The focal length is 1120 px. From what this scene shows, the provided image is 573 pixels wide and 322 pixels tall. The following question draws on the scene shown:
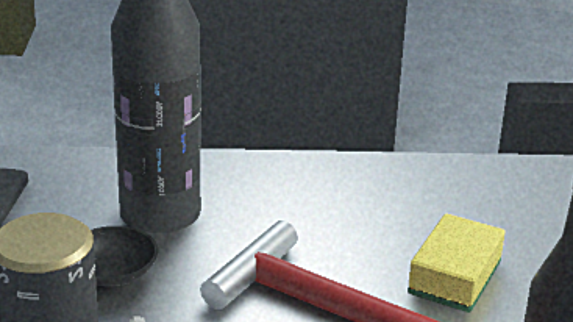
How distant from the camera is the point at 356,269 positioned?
97.5 centimetres

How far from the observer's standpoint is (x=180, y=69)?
3.086 feet

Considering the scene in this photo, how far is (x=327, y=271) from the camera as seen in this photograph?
0.971m

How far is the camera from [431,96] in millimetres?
2733
